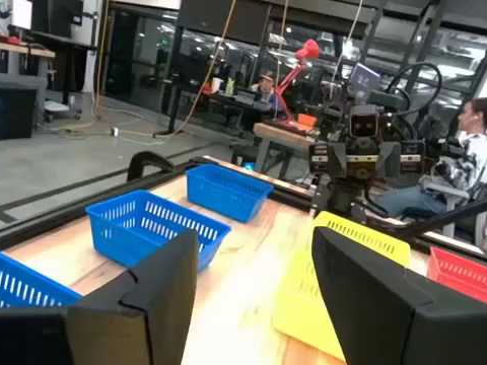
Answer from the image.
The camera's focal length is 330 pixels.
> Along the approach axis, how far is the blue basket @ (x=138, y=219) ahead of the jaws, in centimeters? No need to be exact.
34 centimeters
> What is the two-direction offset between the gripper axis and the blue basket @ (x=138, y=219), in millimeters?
136 millimeters to the left, 154 millimeters down
